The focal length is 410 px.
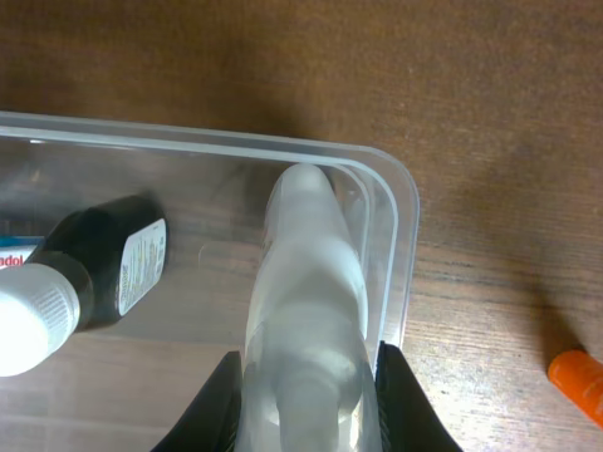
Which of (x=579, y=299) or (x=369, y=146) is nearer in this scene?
(x=369, y=146)

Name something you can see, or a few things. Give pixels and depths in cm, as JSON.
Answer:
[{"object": "dark bottle", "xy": [102, 271], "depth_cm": 15.0}, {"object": "translucent white bottle", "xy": [304, 301], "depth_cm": 9.0}]

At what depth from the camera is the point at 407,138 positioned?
0.223 m

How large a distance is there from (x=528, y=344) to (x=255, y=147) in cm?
20.0

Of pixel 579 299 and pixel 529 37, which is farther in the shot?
pixel 579 299

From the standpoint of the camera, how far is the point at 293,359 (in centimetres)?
7.9

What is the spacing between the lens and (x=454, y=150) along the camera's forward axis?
8.86 inches

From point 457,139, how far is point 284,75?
100 mm

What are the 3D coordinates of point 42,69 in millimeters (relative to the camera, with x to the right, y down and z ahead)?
(-137, -83, 208)

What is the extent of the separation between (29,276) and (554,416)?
11.75 inches

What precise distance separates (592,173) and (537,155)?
0.034 meters

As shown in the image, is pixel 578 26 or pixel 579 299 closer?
pixel 578 26

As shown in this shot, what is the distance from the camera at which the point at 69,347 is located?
240 millimetres

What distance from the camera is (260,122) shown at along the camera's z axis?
0.714 ft

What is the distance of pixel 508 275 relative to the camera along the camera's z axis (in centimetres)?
24.1

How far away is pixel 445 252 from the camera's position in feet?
0.776

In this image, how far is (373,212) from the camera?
0.204 m

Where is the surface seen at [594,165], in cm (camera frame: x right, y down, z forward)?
(16.2, -3.4, 23.0)
